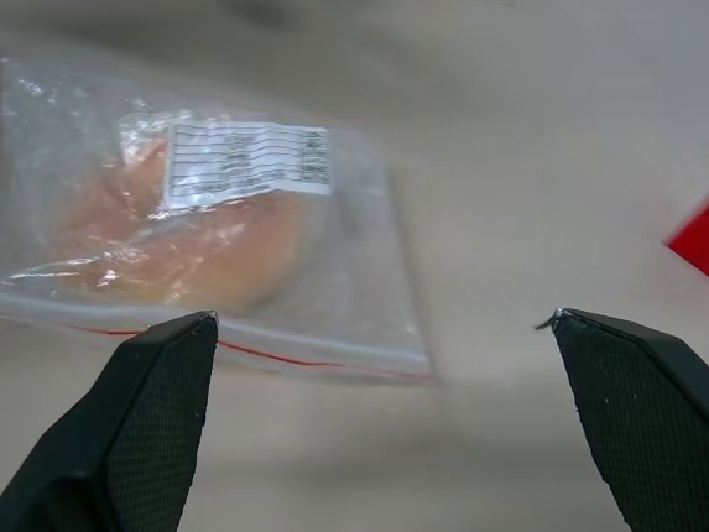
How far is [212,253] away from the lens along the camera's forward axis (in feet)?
0.57

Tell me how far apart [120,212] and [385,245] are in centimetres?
10.2

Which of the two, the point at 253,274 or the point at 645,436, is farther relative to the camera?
the point at 253,274

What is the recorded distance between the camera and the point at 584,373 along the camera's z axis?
8.9 cm

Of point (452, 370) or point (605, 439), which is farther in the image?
point (452, 370)

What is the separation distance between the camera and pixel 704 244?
194 mm

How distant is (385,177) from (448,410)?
10.5cm

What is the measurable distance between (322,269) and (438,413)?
0.223 feet

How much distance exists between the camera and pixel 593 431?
8.6 cm

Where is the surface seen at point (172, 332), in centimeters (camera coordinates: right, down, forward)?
(-3.0, 1.1, 8.1)

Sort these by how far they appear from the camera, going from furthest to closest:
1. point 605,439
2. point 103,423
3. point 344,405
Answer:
point 344,405
point 605,439
point 103,423

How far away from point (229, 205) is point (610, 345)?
0.13 m

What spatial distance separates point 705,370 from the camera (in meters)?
0.07

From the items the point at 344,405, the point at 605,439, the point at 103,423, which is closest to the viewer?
the point at 103,423

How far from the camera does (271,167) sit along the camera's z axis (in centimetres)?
17.8

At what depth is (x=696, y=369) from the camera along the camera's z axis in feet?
0.23

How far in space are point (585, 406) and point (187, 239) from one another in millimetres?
137

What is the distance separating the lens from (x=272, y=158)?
18.0 cm

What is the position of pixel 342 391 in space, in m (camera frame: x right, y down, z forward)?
(-0.004, 0.043, 0.166)

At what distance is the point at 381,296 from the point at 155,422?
124 mm

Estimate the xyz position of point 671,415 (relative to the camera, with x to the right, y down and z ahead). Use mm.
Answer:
(43, 20, 67)

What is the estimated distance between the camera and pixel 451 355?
0.569ft

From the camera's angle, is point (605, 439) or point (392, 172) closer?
point (605, 439)
